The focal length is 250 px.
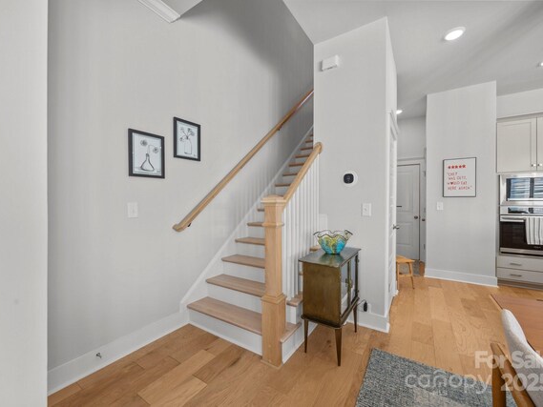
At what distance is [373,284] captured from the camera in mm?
2380

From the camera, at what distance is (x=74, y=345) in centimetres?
167

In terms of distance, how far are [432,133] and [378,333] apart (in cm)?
318

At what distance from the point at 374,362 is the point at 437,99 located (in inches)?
152

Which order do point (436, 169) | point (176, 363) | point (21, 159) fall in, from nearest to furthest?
point (21, 159) → point (176, 363) → point (436, 169)

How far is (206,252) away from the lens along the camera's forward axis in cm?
259

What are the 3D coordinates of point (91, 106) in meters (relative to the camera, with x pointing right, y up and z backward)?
(-1.27, 0.68, -1.71)

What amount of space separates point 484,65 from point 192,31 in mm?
3428

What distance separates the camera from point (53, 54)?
1549mm

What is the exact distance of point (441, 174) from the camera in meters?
3.83

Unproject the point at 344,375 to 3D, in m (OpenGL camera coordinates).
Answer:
(0.51, -1.20, -1.72)

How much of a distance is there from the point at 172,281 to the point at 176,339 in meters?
0.49

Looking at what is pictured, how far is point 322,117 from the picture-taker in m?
2.60

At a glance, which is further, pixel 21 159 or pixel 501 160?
pixel 501 160

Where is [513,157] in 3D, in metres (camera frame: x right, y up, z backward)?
(3.36, 0.64, -3.47)

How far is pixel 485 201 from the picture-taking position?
3560 mm

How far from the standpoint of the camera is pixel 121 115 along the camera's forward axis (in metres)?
1.87

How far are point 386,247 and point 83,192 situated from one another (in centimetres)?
250

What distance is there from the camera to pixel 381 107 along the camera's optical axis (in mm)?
2268

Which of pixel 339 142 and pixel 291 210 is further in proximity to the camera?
pixel 339 142

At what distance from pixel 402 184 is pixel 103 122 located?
4.93m

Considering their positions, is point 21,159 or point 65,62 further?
point 65,62

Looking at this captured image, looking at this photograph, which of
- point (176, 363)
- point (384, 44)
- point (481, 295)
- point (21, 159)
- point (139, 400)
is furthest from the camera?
point (481, 295)
